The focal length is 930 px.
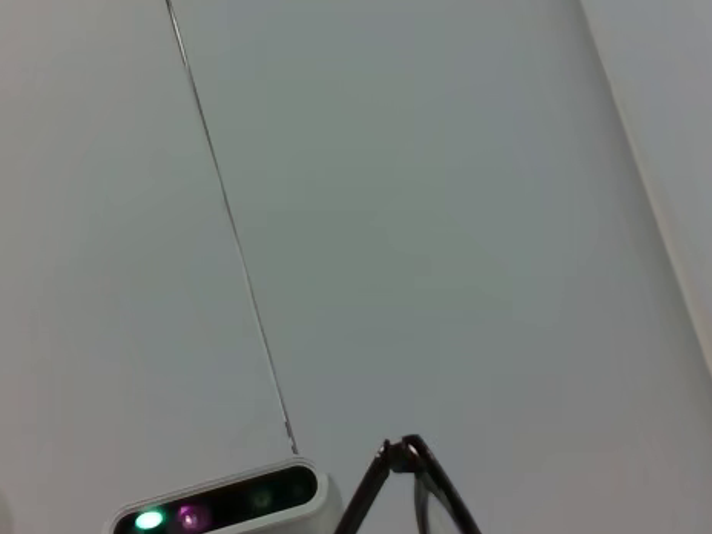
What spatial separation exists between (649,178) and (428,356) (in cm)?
25.3

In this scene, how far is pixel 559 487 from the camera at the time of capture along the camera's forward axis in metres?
0.814

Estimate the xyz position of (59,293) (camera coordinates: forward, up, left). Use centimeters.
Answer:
(75.8, -2.2, 24.3)

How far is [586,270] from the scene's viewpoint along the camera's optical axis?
32.45 inches

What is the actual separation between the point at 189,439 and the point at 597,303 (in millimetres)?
371

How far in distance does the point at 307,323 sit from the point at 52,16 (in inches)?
12.87

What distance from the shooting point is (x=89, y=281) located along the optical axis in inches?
29.93

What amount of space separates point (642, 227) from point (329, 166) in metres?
0.284

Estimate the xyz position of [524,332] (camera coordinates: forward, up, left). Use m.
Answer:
(0.813, -0.057, -0.146)

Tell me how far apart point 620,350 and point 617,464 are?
98mm

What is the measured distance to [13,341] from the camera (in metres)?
0.755

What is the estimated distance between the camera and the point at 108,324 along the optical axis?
0.761 meters

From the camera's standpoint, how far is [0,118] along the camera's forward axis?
755mm

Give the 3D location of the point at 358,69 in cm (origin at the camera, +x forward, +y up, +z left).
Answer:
(79.4, 16.9, -0.2)

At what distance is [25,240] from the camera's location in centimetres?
75.6

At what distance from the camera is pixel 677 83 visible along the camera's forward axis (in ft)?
2.500

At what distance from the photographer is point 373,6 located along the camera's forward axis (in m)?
0.793

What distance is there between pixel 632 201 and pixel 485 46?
0.622 ft
